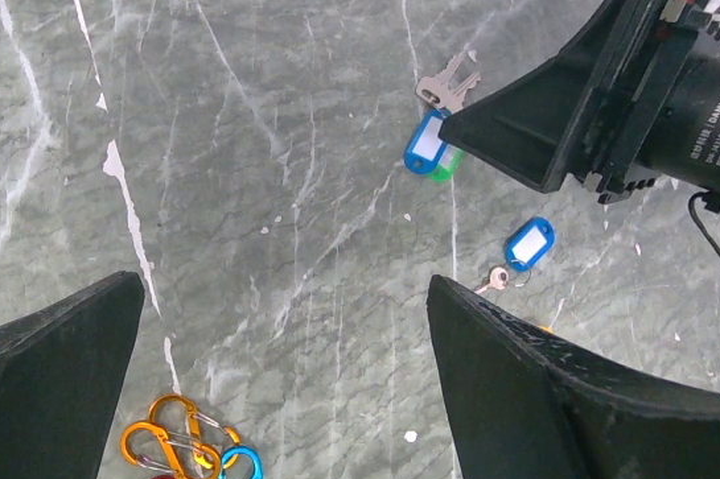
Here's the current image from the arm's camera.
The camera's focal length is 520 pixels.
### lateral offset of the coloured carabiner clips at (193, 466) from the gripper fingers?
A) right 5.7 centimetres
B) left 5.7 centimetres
B

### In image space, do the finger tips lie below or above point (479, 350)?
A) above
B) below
A

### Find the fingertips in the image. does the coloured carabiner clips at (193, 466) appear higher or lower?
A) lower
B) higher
A

